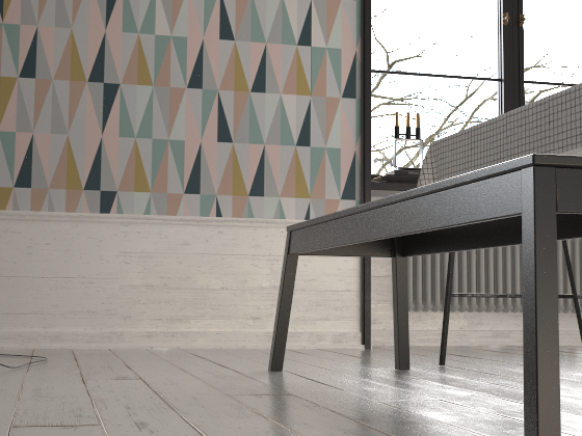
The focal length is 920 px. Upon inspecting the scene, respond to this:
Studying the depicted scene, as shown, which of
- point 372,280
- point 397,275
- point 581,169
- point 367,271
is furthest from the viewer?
point 372,280

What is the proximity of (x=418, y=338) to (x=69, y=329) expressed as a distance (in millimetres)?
1769

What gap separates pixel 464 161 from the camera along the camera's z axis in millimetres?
2994

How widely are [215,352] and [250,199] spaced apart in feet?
2.58

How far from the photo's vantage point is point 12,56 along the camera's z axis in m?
4.04

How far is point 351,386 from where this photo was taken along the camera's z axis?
95.4 inches

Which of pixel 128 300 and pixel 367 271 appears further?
pixel 367 271

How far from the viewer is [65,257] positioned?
402cm

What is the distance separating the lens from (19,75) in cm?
404

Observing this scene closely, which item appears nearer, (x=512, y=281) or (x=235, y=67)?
(x=235, y=67)

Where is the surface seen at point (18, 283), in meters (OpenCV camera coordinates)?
(-1.19, 0.29, 3.96)

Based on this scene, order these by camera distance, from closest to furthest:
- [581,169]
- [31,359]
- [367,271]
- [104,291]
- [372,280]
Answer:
1. [581,169]
2. [31,359]
3. [104,291]
4. [367,271]
5. [372,280]

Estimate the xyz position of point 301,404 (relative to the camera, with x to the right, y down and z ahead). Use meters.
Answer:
(0.02, 0.40, 2.00)

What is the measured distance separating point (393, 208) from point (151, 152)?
2.33 m

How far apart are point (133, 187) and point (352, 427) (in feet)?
8.70

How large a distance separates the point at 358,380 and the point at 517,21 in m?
2.94

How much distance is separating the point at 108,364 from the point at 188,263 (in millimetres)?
1175

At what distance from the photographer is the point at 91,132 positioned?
4.10 metres

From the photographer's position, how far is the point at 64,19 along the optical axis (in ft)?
13.5

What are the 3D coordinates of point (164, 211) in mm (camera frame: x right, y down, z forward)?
(-574, -31, 4155)

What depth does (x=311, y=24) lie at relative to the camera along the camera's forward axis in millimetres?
4410

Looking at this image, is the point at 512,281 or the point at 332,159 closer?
the point at 332,159

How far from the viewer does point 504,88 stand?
4.86 metres
